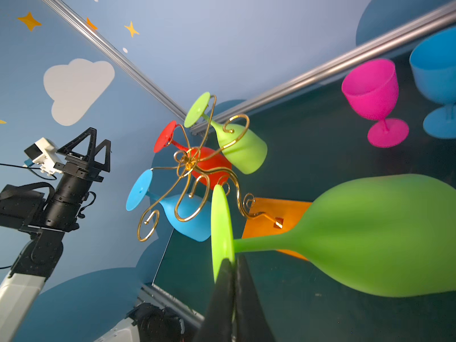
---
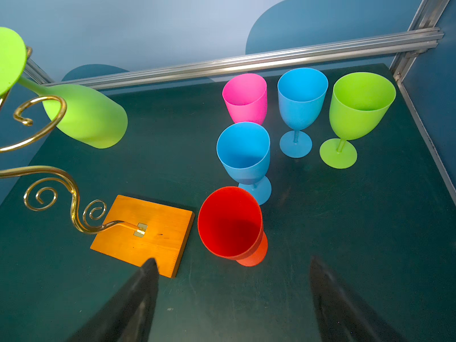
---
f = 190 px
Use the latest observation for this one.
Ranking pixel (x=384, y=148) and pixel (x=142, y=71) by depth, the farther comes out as pixel (x=142, y=71).
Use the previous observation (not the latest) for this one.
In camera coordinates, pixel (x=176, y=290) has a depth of 27 in.
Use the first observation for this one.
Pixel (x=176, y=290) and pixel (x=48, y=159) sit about 21 in from each other.
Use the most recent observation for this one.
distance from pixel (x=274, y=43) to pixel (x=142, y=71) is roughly 17 in
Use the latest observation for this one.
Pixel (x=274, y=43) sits 21 in from the camera.
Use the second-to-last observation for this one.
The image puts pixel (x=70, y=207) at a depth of 17 in.
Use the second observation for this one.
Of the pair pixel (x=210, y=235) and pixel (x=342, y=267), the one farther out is pixel (x=342, y=267).
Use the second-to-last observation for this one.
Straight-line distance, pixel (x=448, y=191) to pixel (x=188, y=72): 33 in.
